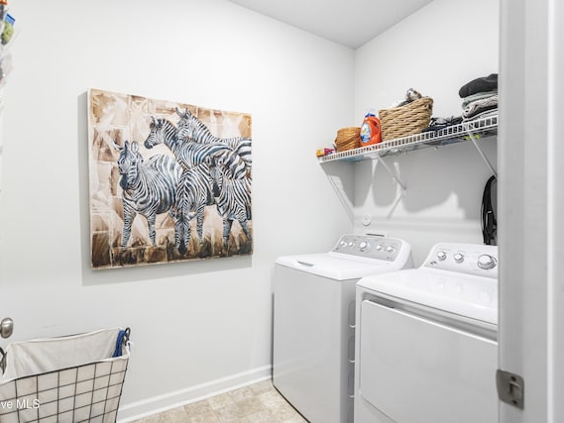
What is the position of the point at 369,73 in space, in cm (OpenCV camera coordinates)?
(72, -114, 251)

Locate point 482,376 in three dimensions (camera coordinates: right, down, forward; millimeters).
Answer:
(658, 546, 1023)

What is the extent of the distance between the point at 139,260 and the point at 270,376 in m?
1.28

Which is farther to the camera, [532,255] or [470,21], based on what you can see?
[470,21]

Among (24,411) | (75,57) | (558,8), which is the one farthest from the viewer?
(75,57)

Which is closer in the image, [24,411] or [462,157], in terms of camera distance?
[24,411]

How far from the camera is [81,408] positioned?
4.51ft

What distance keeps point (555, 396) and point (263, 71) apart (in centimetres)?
220

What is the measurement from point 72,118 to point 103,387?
1.38 meters

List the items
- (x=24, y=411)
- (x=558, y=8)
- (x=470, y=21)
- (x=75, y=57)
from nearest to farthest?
(x=558, y=8)
(x=24, y=411)
(x=75, y=57)
(x=470, y=21)

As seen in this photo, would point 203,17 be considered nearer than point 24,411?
No

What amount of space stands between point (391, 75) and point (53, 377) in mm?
2768

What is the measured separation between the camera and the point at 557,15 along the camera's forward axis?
1.44ft

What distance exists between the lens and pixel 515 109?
47cm

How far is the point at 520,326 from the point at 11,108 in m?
2.03

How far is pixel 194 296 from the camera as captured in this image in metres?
1.89

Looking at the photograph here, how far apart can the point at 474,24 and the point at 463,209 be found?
110 centimetres

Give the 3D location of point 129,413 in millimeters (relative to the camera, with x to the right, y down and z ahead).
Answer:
(-874, 1156, 1674)

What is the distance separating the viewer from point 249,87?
82.8 inches

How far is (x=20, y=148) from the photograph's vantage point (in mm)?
1419

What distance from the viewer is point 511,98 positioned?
479mm

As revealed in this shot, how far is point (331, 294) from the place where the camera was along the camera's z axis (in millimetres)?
1608

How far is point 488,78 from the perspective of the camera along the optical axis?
1513 millimetres
